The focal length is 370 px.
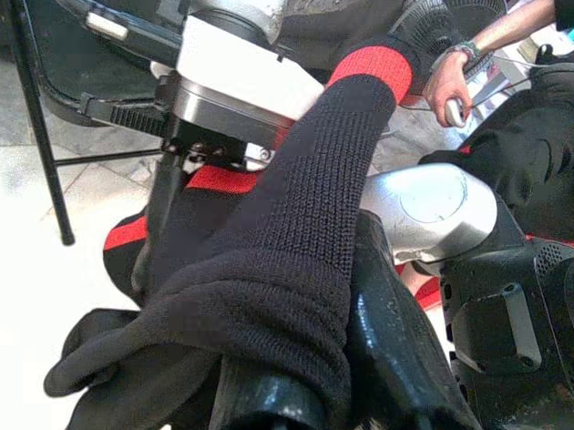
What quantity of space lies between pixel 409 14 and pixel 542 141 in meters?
0.536

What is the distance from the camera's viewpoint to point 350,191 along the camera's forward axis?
69mm

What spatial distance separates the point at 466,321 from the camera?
0.260 metres

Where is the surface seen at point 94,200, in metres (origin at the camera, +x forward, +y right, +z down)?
(0.834, -0.446, -0.032)

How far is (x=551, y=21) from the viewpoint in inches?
30.82

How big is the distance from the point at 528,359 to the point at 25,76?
27.32 inches

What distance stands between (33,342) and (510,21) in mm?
1183

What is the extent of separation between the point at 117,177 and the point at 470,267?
0.822 meters

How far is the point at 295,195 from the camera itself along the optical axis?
0.067 meters

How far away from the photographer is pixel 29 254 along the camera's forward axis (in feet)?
2.417

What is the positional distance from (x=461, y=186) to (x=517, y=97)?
80.2 cm

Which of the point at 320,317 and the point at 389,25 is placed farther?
the point at 389,25

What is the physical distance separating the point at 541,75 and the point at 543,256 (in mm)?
869

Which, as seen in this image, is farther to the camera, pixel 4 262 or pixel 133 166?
pixel 133 166

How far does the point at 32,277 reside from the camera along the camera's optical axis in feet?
2.367

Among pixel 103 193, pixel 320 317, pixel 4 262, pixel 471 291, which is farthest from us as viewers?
pixel 103 193

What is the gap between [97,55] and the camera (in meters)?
0.531

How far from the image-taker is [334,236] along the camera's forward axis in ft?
0.208

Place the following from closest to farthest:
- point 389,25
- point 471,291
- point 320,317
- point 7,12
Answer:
1. point 320,317
2. point 471,291
3. point 7,12
4. point 389,25

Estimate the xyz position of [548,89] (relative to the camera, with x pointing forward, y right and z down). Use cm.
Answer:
(86.4, 62.7, -30.0)

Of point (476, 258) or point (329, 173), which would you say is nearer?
point (329, 173)

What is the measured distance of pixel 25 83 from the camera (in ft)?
1.809
